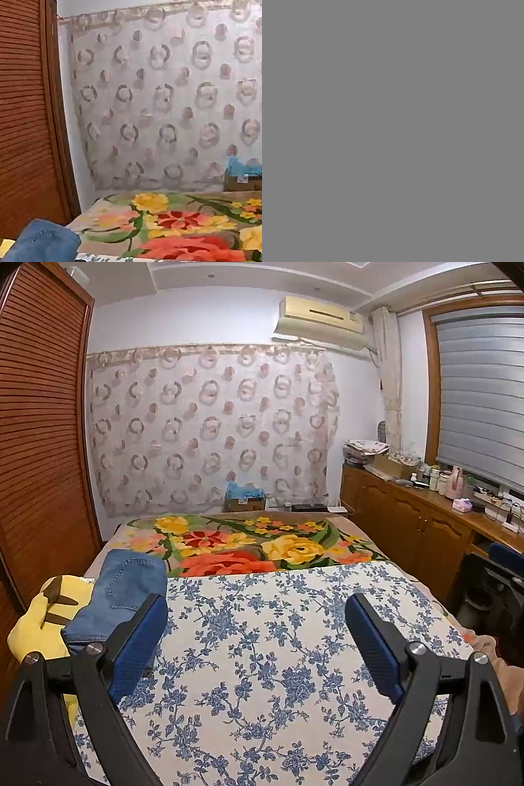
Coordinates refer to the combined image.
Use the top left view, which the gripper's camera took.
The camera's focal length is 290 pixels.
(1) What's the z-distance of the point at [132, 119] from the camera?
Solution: approx. 230 cm
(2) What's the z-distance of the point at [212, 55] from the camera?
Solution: approx. 204 cm
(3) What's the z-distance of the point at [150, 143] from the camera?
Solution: approx. 228 cm
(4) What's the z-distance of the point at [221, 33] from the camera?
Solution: approx. 200 cm
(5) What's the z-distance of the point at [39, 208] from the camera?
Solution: approx. 129 cm
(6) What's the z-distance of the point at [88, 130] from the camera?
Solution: approx. 245 cm
